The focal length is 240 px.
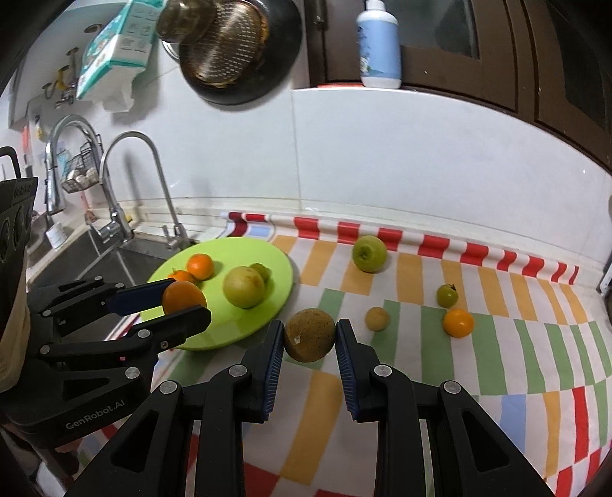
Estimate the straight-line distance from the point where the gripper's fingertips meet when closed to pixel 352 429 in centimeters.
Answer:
11.5

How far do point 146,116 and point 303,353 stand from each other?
0.583 metres

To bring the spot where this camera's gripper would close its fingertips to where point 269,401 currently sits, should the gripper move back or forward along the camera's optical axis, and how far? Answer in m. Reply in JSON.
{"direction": "back", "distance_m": 0.057}

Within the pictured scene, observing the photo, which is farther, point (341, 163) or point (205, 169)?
point (205, 169)

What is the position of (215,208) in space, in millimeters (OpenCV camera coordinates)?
(-190, -110, 444)

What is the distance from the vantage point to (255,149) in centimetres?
35.5

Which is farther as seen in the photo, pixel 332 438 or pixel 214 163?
pixel 214 163

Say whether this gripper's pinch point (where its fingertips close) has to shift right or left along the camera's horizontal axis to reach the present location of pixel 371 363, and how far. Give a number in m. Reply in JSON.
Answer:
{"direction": "right", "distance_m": 0.023}

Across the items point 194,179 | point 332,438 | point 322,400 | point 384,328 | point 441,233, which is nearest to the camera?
point 332,438

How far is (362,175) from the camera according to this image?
329 millimetres

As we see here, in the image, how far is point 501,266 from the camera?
0.298m

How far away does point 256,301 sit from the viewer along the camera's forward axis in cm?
26.1

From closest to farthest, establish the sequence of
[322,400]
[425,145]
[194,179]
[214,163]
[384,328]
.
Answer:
[322,400], [384,328], [425,145], [214,163], [194,179]

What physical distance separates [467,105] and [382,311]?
0.970 feet

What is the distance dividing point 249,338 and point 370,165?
11.13 inches

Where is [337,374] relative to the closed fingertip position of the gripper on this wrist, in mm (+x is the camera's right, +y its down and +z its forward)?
(26, 71, 78)

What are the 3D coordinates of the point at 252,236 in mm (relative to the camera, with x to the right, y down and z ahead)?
(-104, -48, 421)

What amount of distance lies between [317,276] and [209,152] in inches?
12.20

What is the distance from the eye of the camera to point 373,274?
32.0cm

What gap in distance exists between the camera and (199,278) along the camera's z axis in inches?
12.06

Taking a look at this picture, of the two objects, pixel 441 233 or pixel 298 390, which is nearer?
pixel 298 390

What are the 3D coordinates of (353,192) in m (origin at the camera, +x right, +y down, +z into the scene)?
(0.068, -0.110, 0.351)

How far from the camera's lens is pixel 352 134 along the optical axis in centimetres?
29.5

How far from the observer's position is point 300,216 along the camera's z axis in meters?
0.383

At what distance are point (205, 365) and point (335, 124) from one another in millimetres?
349

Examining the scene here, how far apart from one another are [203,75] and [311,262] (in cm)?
34.8

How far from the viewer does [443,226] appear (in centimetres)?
32.4
